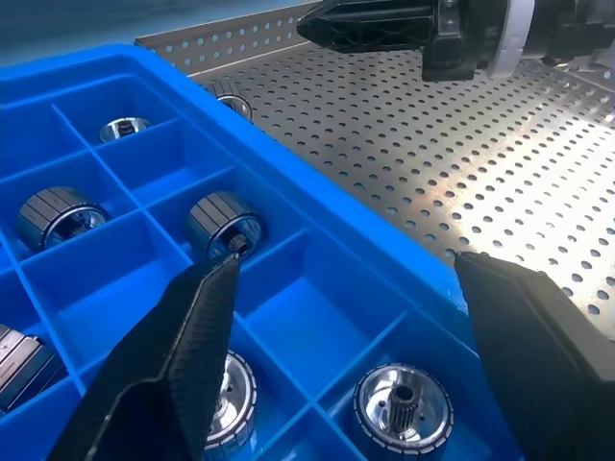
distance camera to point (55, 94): 212 millimetres
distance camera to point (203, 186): 188 millimetres
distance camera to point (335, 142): 294 millimetres
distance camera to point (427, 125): 323 millimetres
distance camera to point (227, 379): 134 millimetres
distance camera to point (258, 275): 163 millimetres
